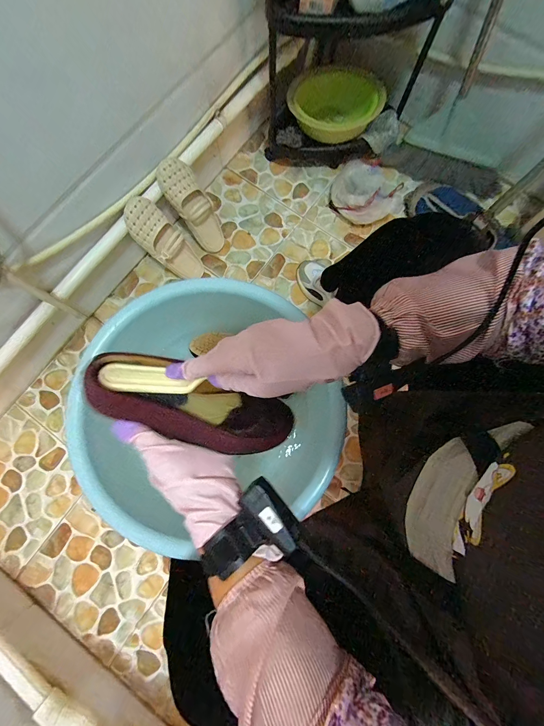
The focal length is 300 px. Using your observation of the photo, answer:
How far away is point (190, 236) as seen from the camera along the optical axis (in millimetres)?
861

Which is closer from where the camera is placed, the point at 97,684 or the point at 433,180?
the point at 97,684

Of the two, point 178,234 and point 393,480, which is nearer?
point 393,480

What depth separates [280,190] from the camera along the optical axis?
87.8cm

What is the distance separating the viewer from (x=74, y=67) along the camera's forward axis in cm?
55.7

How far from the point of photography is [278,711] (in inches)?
8.31

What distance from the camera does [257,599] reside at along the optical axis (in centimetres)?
24.8

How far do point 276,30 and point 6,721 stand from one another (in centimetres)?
132.2

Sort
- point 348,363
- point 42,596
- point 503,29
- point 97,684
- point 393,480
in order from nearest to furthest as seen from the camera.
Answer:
point 348,363 < point 393,480 < point 503,29 < point 97,684 < point 42,596

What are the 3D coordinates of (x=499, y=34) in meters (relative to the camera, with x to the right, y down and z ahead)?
(0.401, -0.580, 0.524)

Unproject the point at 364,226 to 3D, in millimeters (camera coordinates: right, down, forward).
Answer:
(256, -378, 821)

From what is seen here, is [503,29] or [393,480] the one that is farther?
[503,29]

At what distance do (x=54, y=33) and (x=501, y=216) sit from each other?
101.1cm

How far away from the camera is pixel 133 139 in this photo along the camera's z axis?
681mm

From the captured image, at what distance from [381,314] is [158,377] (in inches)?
9.42

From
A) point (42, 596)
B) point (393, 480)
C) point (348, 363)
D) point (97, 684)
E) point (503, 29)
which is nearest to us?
point (348, 363)

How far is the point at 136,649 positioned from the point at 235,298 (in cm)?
81.9

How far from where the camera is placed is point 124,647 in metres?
0.678

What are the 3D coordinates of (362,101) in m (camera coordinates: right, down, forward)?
(0.228, -0.656, 0.747)

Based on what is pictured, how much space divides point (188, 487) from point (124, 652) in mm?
715

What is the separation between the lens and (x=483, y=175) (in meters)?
0.732

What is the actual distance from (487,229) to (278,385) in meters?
0.748

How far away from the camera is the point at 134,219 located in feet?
2.175
